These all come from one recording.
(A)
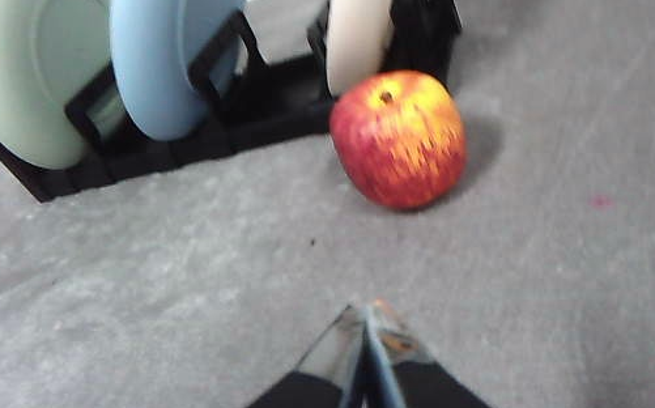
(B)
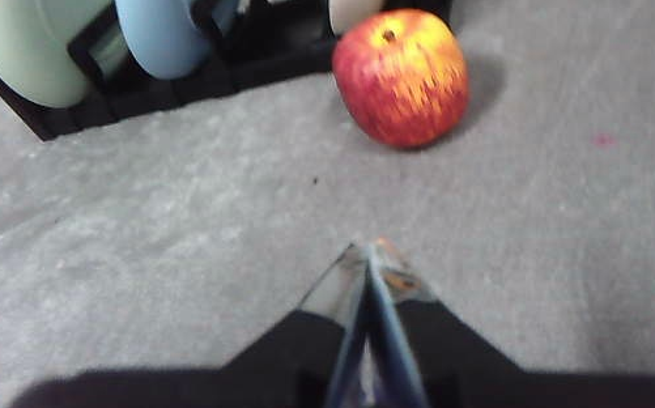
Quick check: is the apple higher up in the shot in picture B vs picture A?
yes
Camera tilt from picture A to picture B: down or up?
down
